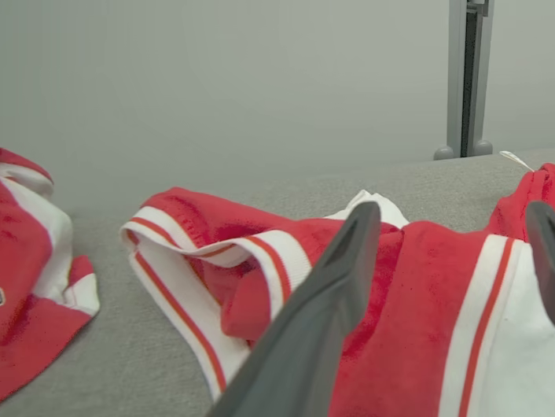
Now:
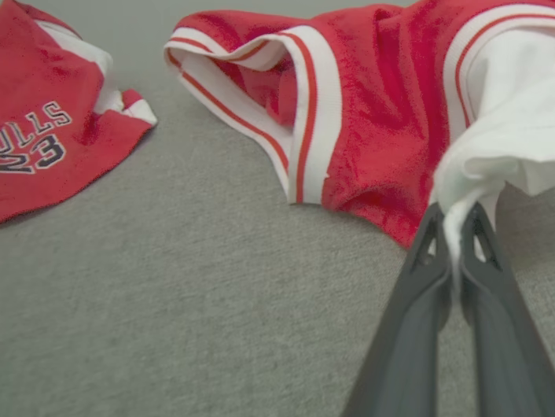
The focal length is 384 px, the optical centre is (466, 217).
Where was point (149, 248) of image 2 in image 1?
out of view
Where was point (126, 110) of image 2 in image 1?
[68, 291]
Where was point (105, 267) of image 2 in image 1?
out of view
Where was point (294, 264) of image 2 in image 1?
out of view
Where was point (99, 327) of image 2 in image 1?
out of view
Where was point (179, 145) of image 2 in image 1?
[113, 353]
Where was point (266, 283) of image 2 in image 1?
out of view
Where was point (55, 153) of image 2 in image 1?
out of view
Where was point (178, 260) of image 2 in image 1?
out of view
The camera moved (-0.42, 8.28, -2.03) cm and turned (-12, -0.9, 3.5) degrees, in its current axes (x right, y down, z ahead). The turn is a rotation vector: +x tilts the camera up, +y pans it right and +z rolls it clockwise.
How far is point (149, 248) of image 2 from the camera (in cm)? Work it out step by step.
Same point in image 1: out of view, so can't triangulate
Estimated depth ≈ 17.0 cm
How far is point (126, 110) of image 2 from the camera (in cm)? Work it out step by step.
Same point in image 1: (68, 291)
Lens distortion: too large to triangulate
Estimated depth ≈ 25.0 cm
